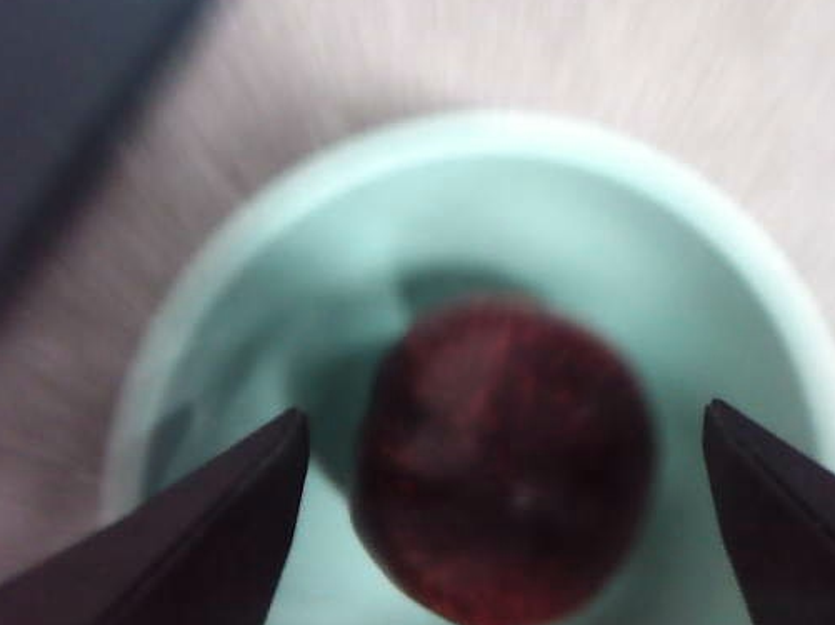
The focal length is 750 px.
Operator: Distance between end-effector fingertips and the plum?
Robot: 5 mm
